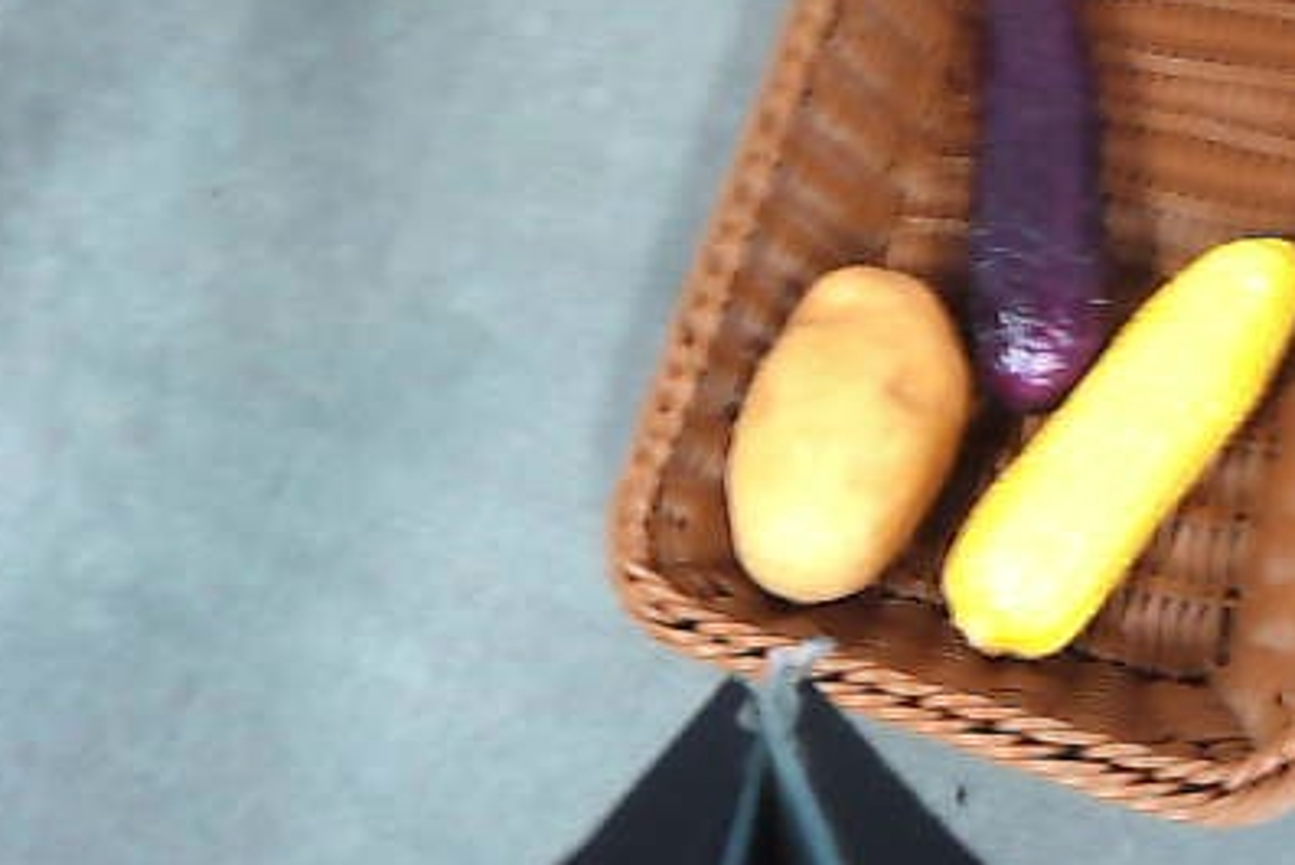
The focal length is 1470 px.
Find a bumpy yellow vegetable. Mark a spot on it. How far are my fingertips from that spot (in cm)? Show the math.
Where the fingertips would meet: at (784, 706), depth ≈ 13.4 cm
Bumpy yellow vegetable: at (1127, 448), depth ≈ 37.3 cm
Forward = object depth − fingertip depth = 37.3 − 13.4 = 23.9 cm
Right of the fingertips ≈ 8.7 cm
Down from the fingertips ≈ -1.9 cm
Total distance = √(forward² + right² + down²) = √(23.9² + 8.7² + (-1.9)²) = 25.5 cm
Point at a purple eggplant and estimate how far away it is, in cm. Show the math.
Pixel: (1035, 171)
Edge pixels: (973, 156), (1100, 156)
Apparent size = 1100 − 973 = 127 px
Actual size ≈ 3.5 cm
Distance = focal length × actual size ÷ apparent size = 1470 × 3.5 ÷ 127 = 40.5 cm
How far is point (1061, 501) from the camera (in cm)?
37.2
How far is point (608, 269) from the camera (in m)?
0.482
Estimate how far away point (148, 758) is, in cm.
47.4
